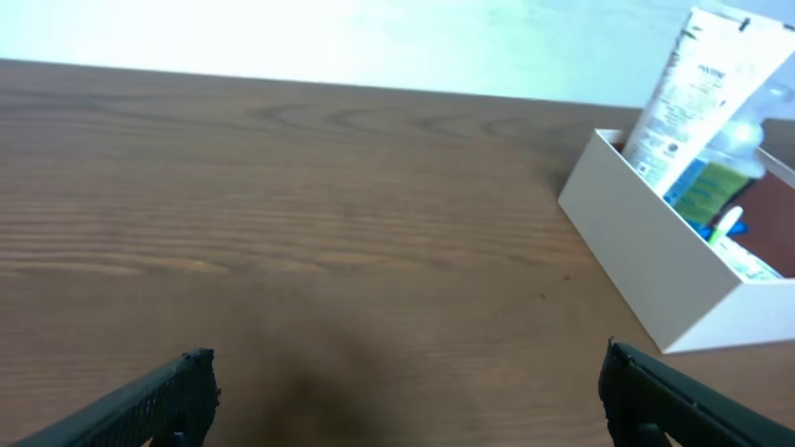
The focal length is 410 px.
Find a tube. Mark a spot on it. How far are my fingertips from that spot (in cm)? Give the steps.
Where the fingertips would meet: pixel (396, 367), depth ≈ 9.5 cm
Tube: pixel (735, 44), depth ≈ 29.5 cm
Ahead = object depth - fingertip depth = 29.5 - 9.5 = 20.0 cm
Right of the fingertips ≈ 24.9 cm
Down from the fingertips ≈ -16.7 cm
Total distance = √(ahead² + right² + down²) = √(20.0² + 24.9² + (-16.7)²) = 36.0 cm
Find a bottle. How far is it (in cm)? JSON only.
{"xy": [727, 168], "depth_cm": 36.2}
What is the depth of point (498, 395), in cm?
27.1
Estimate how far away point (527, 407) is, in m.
0.27
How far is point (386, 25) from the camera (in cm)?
53.7
